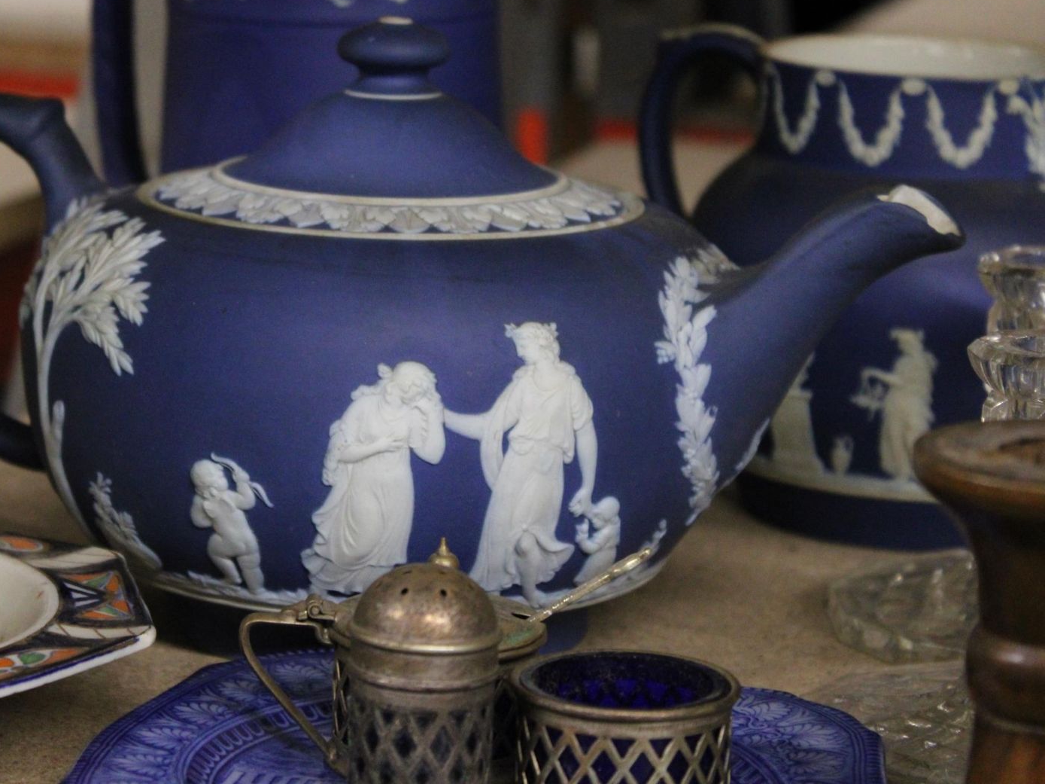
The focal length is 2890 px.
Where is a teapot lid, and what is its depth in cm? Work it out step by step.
Location: (388, 161)
Edge pixels: (145, 183), (639, 200)
Size in pixels = sqrt((639 - 145)^2 + (200 - 183)^2) = 494 px
Actual size ≈ 11.1 cm
Distance from the camera = focal length * actual size / size in pixels = 2890 * 11.1 / 494 = 64.9 cm
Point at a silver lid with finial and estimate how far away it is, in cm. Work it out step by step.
Location: (421, 628)
Edge pixels: (332, 634), (498, 625)
Size in pixels = sqrt((498 - 332)^2 + (634 - 625)^2) = 166 px
Actual size ≈ 3.1 cm
Distance from the camera = focal length * actual size / size in pixels = 2890 * 3.1 / 166 = 54.0 cm
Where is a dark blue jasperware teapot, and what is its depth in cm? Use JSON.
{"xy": [378, 348], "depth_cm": 61.1}
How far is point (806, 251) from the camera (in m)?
0.648
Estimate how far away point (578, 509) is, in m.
0.627
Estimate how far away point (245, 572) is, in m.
0.634
